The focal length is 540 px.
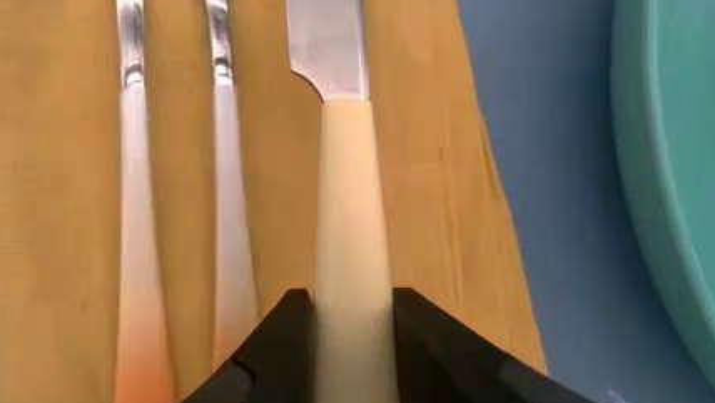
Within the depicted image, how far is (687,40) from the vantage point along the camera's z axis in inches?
6.70

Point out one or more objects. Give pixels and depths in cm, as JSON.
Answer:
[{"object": "orange napkin", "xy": [24, 158], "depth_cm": 11.1}, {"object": "knife", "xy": [321, 7], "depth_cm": 12.2}]

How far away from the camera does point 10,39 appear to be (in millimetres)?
112

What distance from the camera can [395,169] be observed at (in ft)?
0.441

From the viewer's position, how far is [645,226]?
14.0cm

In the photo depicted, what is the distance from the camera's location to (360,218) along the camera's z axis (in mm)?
105

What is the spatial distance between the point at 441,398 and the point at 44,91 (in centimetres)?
10.4

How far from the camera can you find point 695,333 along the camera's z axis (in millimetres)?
135

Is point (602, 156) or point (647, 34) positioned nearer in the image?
point (647, 34)

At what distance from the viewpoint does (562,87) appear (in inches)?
6.14

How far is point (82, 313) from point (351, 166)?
6.5 centimetres

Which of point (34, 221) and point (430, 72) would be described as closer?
point (34, 221)

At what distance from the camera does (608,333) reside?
154 mm

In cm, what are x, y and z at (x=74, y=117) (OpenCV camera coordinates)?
(-6.3, -1.9, 11.4)

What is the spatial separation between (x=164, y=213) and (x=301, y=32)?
5.0cm

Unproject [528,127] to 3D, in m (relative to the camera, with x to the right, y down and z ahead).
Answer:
(0.045, -0.020, 0.151)

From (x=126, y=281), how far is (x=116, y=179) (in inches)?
0.90
